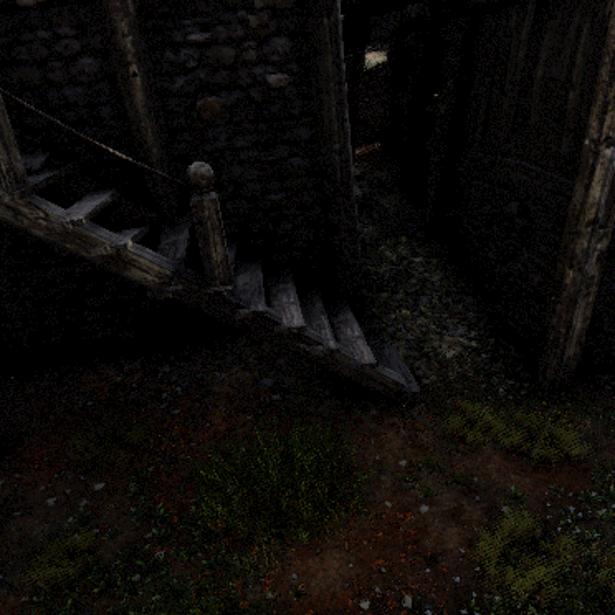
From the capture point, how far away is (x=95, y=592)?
16.1ft

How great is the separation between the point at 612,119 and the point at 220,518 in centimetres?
614

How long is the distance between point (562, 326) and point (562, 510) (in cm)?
254

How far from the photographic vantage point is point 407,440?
6588 mm

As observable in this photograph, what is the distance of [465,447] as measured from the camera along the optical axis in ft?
20.4

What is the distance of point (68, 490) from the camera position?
628 centimetres

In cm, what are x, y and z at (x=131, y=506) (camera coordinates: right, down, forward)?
(-203, 235, 596)

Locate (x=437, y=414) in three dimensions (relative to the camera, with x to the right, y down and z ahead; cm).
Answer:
(177, 149, 693)

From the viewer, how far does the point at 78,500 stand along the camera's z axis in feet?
20.2

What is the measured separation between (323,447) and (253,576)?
183 cm

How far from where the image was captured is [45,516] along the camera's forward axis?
5944mm

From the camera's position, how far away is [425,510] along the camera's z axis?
18.0 feet

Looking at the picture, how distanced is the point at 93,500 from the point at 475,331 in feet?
19.9

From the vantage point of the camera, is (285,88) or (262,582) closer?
(262,582)

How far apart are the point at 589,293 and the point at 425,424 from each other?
2.66 m

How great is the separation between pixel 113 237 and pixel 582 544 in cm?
589

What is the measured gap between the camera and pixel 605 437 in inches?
247

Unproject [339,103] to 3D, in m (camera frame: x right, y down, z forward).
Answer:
(0.49, -2.72, 7.93)

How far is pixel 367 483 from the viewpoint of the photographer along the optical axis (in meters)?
5.91
